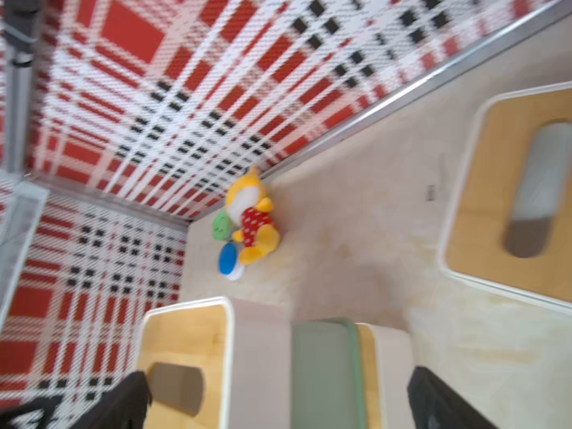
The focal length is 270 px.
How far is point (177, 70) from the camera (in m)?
0.446
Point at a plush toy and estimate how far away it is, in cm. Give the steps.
Location: (247, 203)
Opposite edges: (241, 177), (261, 257)
Size in the image = sqrt((261 - 241)**2 + (257 - 177)**2) = 82 px
Real size ~ 16.4 cm
Distance = focal length * real size / size in the image = 270 * 16.4 / 82 = 54.0 cm
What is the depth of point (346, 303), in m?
0.407
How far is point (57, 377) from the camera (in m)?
0.660
